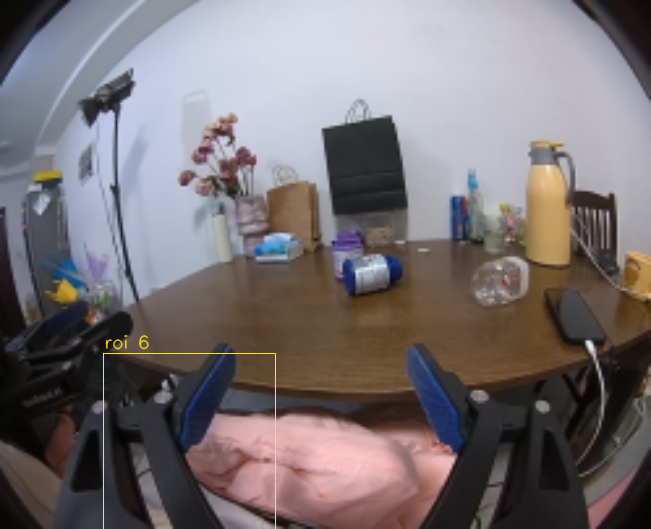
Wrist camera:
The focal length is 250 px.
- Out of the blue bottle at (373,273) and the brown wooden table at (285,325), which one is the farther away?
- The blue bottle
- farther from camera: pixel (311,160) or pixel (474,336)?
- Pixel (311,160)
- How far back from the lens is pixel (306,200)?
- 34.9 inches
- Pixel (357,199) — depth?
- 31.5 inches
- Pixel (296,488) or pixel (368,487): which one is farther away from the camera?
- Pixel (296,488)
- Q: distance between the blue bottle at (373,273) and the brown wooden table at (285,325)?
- 6.6 inches
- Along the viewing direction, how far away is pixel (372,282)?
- 16.2 inches
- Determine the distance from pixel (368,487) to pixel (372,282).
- 12.4 inches
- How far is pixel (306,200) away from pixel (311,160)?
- 7.0 inches
